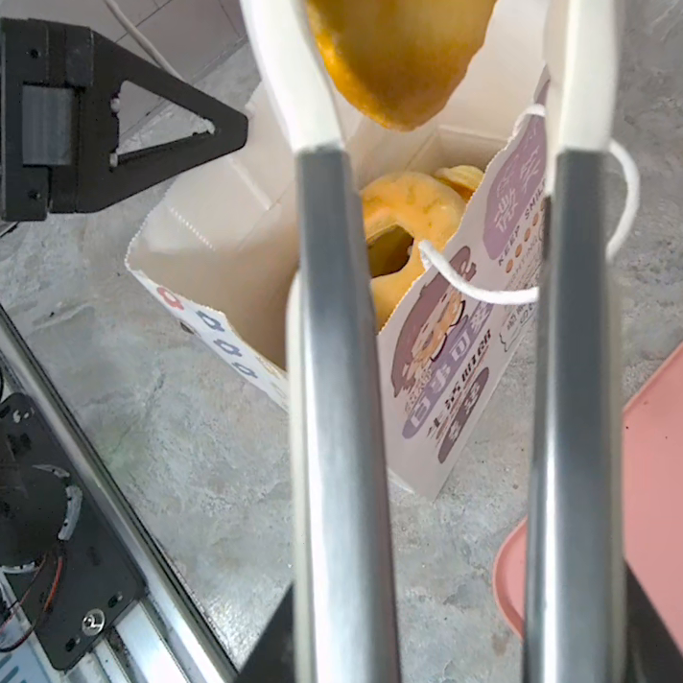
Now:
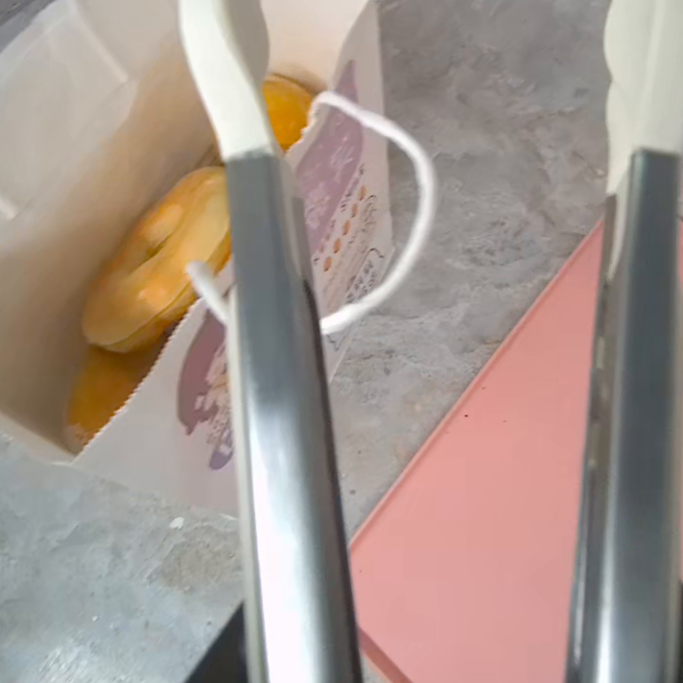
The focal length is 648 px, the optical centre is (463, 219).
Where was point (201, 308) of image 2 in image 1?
[419, 286]
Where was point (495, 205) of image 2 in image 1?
[661, 225]
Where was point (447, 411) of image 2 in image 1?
hidden
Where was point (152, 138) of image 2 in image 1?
[367, 147]
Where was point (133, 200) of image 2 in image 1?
hidden
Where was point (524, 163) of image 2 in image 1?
out of view
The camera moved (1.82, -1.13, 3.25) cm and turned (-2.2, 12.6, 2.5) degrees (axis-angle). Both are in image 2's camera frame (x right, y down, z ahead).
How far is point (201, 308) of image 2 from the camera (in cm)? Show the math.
In image 1: (419, 286)
Lens distortion: small, but non-square pixels can throw off triangulation
Depth by eye ≈ 22.3 cm
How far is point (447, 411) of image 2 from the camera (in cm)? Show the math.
In image 1: hidden, so can't triangulate
Depth by eye ≈ 47.8 cm
